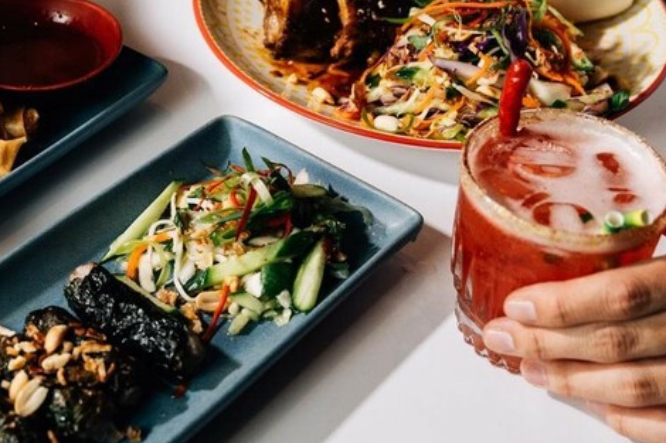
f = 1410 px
A grasp on the short glass with red drink located at (550, 208) requires a jaw opening of about 3.0 inches.
The short glass with red drink located at (550, 208) sits 22.3 inches from the camera.
